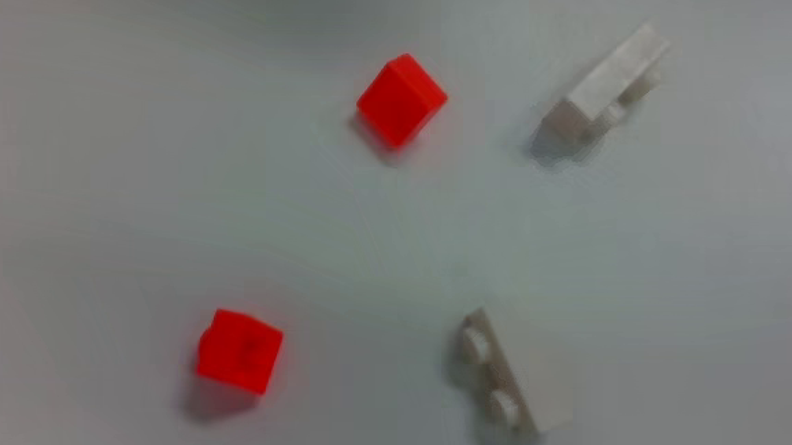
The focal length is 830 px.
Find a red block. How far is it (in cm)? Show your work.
Location: (403, 97)
Edge pixels: (373, 128), (426, 74)
Size in the image = sqrt((426 - 373)**2 + (128 - 74)**2) = 76 px
Real size ~ 1.8 cm
Distance from the camera = focal length * real size / size in the image = 830 * 1.8 / 76 = 19.7 cm
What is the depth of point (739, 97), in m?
0.221
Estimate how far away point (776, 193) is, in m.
0.217
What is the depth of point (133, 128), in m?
0.204
